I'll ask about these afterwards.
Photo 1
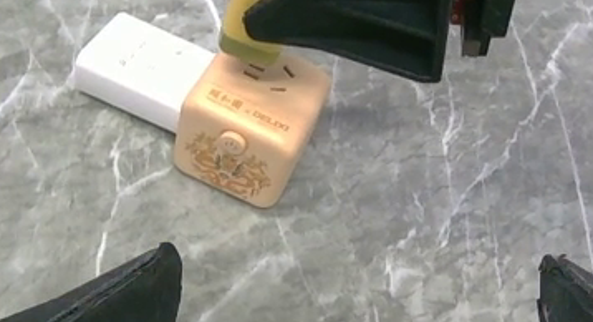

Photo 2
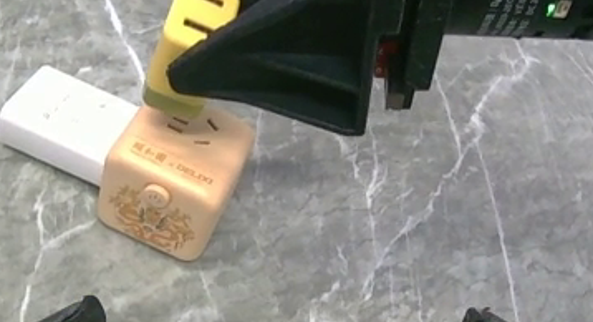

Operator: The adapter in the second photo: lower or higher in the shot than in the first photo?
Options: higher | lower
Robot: lower
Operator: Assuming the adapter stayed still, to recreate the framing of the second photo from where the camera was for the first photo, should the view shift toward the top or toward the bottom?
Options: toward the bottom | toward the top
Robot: toward the top
